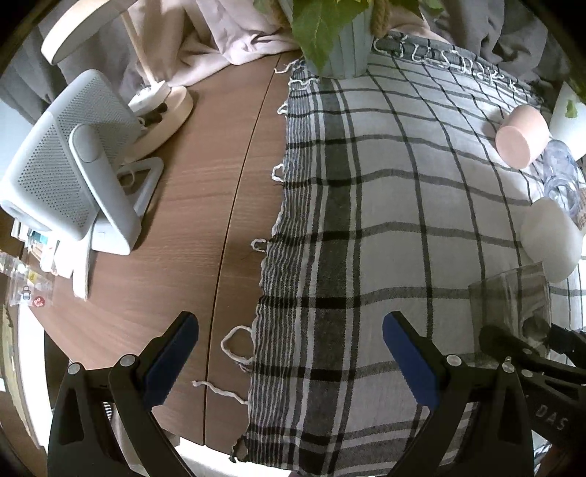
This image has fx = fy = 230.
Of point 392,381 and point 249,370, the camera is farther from point 249,370.
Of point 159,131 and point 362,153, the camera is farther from point 159,131.
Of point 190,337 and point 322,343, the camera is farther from point 322,343.
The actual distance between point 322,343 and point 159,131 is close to 337mm.
